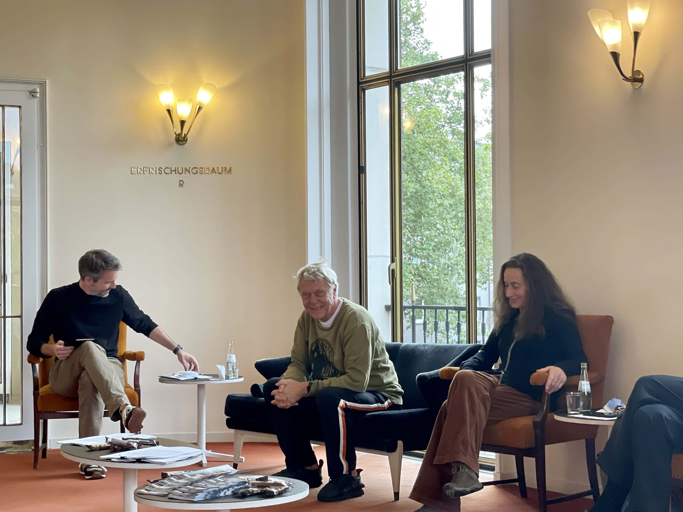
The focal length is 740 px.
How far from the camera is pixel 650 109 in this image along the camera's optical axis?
363cm

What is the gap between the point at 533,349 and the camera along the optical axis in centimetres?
362

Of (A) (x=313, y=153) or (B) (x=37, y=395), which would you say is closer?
(B) (x=37, y=395)

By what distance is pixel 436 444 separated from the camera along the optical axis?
342 centimetres

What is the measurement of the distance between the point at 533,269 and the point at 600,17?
1291 millimetres

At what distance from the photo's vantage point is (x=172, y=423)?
17.8ft

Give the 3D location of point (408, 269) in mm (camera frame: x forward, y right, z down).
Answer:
(5230, 468, 92)

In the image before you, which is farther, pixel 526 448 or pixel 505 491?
pixel 505 491

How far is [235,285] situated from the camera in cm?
555

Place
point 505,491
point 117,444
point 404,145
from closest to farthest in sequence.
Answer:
point 117,444 < point 505,491 < point 404,145

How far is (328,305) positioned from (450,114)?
1.74 m

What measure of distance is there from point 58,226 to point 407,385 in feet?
9.14

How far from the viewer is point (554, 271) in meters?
4.05

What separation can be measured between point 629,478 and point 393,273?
264cm

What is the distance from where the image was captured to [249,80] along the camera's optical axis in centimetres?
563

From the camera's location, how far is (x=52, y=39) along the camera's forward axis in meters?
5.40

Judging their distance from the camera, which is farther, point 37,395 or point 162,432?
point 162,432

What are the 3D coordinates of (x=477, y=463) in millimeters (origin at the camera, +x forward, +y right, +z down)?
(3285, 600, 917)

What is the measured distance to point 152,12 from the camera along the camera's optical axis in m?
5.58

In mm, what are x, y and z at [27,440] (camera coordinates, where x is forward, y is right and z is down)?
(5301, -2238, 1313)

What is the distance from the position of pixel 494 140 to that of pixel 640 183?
36.3 inches

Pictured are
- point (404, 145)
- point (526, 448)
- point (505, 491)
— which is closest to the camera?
point (526, 448)

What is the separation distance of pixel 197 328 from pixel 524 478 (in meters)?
2.67
